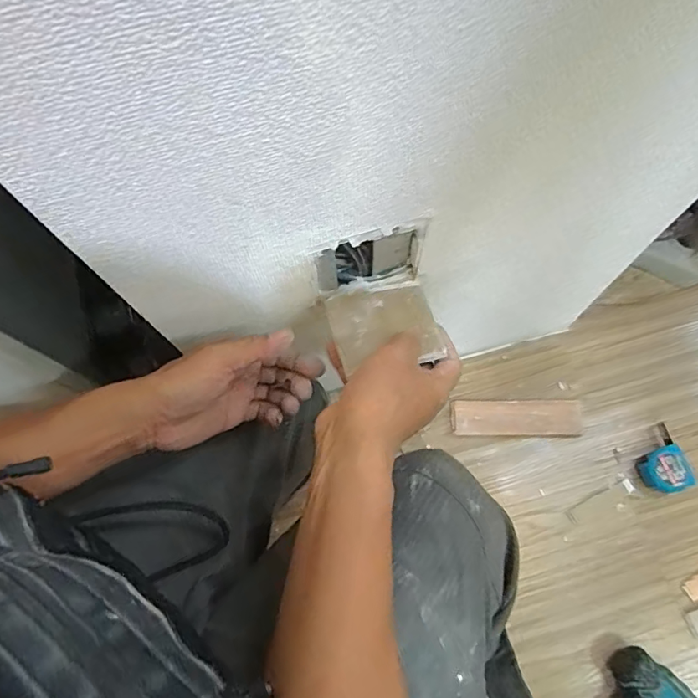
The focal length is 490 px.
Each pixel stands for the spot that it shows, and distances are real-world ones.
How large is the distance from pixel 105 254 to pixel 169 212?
0.177 ft

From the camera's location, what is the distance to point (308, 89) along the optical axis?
24.5 centimetres

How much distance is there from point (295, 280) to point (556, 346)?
1.765 ft

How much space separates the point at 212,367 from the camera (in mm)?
369

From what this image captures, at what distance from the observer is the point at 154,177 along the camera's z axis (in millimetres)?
267

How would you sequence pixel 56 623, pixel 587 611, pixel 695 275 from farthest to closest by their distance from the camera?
pixel 695 275 → pixel 587 611 → pixel 56 623

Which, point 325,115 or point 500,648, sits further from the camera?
point 500,648

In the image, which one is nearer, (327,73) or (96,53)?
(96,53)

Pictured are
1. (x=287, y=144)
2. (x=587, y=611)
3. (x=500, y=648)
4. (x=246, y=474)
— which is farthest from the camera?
(x=587, y=611)

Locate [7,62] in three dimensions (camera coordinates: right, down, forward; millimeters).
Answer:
(-133, -112, 192)

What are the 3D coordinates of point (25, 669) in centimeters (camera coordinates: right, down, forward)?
(-13.5, 13.4, 20.6)

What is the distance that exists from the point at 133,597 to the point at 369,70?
291mm

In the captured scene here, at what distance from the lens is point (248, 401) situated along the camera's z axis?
0.434 m

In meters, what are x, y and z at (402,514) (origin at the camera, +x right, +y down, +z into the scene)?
(0.037, 0.116, 0.346)

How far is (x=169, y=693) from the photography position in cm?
21.5

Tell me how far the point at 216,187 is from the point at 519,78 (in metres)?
0.185

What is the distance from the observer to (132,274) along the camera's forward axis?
0.338m

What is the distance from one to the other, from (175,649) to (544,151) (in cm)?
38.2

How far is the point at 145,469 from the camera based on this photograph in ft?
1.433

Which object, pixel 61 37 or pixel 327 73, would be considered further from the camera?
pixel 327 73

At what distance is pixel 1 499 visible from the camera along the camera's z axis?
27.0cm

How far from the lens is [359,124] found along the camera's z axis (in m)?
0.276

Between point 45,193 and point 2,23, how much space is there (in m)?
0.090
